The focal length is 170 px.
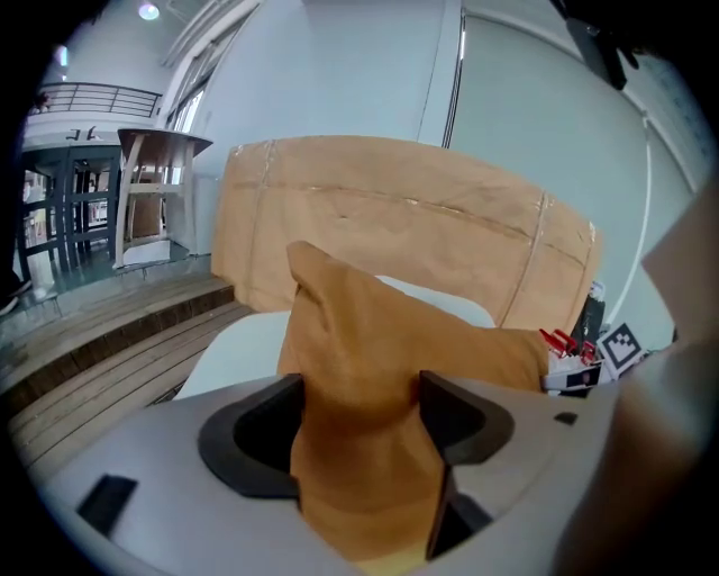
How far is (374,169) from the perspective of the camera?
57.0 centimetres

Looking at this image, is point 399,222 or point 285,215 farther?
point 285,215

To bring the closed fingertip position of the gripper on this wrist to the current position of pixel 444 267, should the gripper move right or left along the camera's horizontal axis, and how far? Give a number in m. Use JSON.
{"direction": "right", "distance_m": 0.300}

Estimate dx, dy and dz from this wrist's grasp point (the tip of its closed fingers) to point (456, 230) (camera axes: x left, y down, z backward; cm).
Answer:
(-33.4, -26.4, -43.9)

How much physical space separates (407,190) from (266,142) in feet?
2.564

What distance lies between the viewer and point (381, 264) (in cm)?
66.1

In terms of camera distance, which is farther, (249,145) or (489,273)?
(249,145)

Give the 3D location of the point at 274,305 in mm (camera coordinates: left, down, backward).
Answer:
(461, 91, -841)

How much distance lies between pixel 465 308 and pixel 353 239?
479 mm

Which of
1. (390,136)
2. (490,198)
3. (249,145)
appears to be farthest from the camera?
(249,145)

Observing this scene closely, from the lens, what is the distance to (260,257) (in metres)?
0.803

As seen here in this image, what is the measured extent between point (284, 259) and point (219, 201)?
24.93 inches

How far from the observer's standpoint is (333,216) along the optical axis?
0.663 m

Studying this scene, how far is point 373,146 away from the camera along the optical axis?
547 millimetres

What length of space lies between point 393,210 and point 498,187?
15.81 inches

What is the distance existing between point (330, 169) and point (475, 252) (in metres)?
0.657

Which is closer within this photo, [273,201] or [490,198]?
[490,198]

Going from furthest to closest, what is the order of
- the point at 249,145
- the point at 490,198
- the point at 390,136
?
the point at 249,145, the point at 390,136, the point at 490,198

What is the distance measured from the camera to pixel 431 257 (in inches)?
23.60

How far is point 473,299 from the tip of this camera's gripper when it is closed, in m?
0.644

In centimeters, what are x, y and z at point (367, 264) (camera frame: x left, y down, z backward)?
(-2.5, -9.4, -67.6)

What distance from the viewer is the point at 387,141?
0.529 meters

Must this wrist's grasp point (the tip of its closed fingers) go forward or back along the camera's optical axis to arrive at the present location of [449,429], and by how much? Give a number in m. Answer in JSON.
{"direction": "back", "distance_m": 0.052}

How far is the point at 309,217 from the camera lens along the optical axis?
69.1cm

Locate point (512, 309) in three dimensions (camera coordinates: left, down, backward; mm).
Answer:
(-607, 87, -548)

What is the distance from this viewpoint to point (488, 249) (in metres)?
0.531

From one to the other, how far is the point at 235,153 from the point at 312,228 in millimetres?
764
